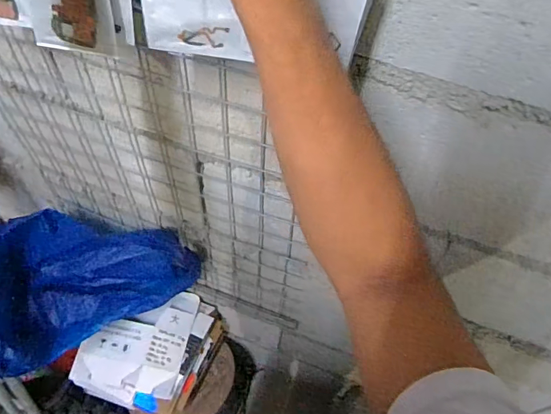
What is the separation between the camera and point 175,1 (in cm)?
39.4

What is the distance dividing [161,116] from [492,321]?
2.068 ft

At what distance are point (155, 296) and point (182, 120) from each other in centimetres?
47.4

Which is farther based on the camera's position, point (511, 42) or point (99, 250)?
point (99, 250)

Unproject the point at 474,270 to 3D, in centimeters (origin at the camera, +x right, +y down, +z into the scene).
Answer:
(29.3, 9.3, 64.5)

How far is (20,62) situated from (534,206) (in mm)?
724

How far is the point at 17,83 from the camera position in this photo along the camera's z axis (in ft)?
2.29

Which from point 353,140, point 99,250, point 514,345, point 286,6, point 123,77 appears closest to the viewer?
point 286,6

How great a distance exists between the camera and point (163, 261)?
93.9 cm

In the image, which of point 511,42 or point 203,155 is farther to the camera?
point 203,155

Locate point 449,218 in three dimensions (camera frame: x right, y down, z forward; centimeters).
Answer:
(22.8, 1.5, 57.6)

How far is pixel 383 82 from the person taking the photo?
18.15 inches

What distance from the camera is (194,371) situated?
1.10m

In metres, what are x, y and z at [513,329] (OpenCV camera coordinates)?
(0.399, 0.205, 0.737)

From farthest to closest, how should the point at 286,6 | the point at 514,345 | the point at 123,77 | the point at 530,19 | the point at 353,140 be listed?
the point at 514,345 > the point at 123,77 > the point at 530,19 > the point at 353,140 > the point at 286,6

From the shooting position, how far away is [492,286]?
653mm

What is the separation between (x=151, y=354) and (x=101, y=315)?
0.618 ft

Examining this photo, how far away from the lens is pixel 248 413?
1.40m

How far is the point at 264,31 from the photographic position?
27.0 centimetres

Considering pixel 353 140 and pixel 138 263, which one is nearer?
pixel 353 140

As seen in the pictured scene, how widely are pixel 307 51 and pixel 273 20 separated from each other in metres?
0.03

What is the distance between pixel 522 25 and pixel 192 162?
1.570 feet

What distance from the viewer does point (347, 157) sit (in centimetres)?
29.9
